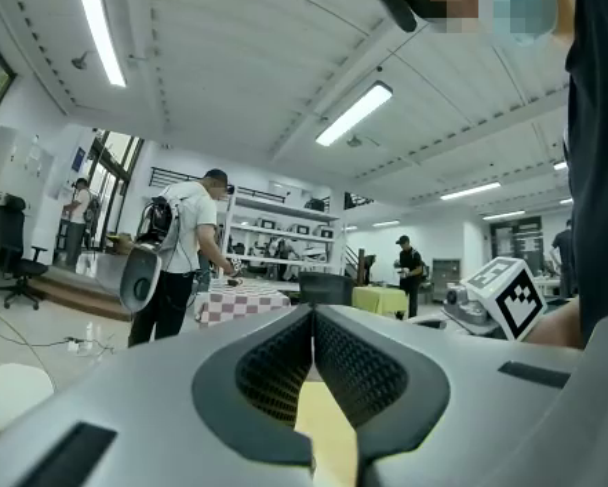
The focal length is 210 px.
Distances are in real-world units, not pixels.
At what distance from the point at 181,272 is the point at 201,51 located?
2.168m

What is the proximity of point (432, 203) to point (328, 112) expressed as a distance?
13.194 feet

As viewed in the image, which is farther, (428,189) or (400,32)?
(428,189)

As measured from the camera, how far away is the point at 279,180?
17.784 feet

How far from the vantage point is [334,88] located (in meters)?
1.752

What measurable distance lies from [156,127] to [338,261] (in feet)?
13.263

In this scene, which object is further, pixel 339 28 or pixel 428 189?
pixel 428 189

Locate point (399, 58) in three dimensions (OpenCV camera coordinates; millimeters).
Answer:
(901, -1722, 1379)

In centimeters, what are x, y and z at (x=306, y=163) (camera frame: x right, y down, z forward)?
(4.8, -163.4, 404.3)

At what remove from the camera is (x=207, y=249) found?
4.974ft

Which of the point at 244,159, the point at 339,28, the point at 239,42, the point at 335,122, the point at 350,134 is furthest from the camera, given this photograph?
the point at 244,159

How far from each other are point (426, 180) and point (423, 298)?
3.314m

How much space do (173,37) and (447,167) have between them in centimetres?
464.4

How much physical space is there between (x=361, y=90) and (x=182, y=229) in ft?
7.517

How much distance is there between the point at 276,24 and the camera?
1.189 meters

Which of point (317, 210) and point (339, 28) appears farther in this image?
point (317, 210)

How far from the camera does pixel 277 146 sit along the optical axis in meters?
3.376

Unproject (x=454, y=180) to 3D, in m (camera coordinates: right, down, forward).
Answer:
(3.320, -1.302, 3.799)

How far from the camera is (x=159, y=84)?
6.318 feet

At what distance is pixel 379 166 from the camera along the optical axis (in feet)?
12.462

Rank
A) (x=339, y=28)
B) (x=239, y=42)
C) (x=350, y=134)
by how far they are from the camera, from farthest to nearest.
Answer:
(x=350, y=134), (x=239, y=42), (x=339, y=28)

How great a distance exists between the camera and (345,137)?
2.917 metres

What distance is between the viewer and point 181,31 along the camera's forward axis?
1200 millimetres
